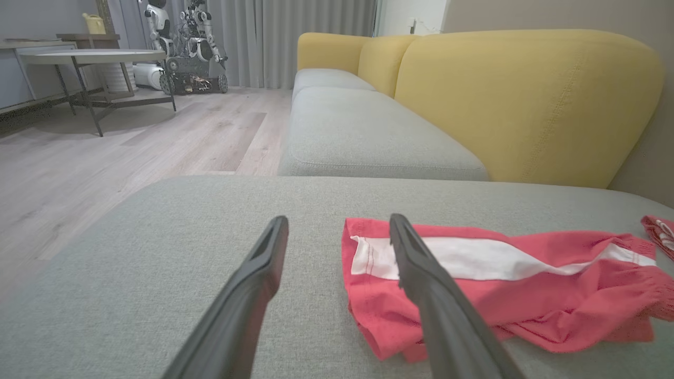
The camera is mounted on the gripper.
whats closer to the camera pixel (351, 45) or the yellow backrest located at (526, 106) -> The yellow backrest located at (526, 106).
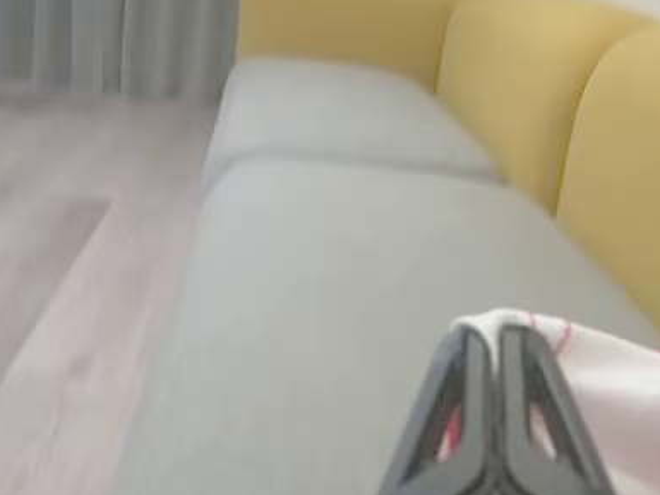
whats closer to the camera pixel (354, 35) or pixel (234, 208) -> Pixel (234, 208).
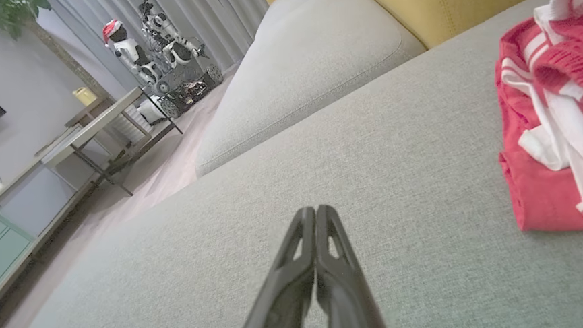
whats closer to the camera pixel (267, 232) or pixel (532, 215) -> Pixel (532, 215).
